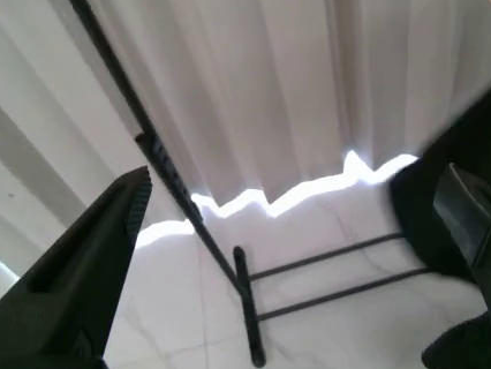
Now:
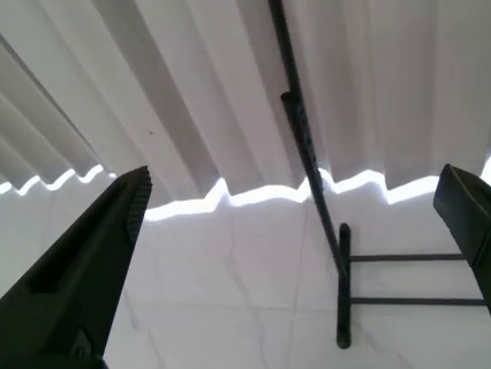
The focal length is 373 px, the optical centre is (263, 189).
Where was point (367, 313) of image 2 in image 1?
[274, 325]
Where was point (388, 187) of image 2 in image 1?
[269, 201]
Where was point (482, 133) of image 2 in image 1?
[334, 137]
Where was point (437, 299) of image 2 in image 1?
[332, 293]
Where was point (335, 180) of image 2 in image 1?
[219, 205]
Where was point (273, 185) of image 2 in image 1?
[160, 222]
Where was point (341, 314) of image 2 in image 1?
[251, 334]
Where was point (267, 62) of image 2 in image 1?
[125, 105]
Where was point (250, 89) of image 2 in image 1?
[112, 134]
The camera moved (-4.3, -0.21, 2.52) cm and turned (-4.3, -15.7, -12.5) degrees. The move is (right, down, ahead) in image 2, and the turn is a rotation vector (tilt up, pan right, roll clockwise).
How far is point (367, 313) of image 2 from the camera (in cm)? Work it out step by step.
Match in image 1: (274, 325)
Lens distortion: small
Corrected for the turn = (274, 325) rotated by (4.3, 15.7, 12.5) degrees = (350, 309)
Disparity in x = 350 − 367 = -17 px
Pixels from centre = 350 − 263 = 87 px
Depth = (focal length × move right − pixels from centre × move ahead) ÷ disparity = (373 × (-4.3) − 87 × 2.52) ÷ (-17) = (-1603.9 − 219.24) ÷ (-17) = -1823.14 ÷ (-17) = 107.2 cm
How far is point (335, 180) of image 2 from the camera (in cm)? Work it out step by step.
Match in image 1: (219, 205)
Lens distortion: small
Corrected for the turn = (219, 205) rotated by (4.3, 15.7, 12.5) degrees = (322, 178)
Disparity in x = 322 − 335 = -13 px
Pixels from centre = 322 − 263 = 59 px
Depth = (focal length × move right − pixels from centre × move ahead) ÷ disparity = (373 × (-4.3) − 59 × 2.52) ÷ (-13) = (-1603.9 − 148.68) ÷ (-13) = -1752.58 ÷ (-13) = 134.8 cm
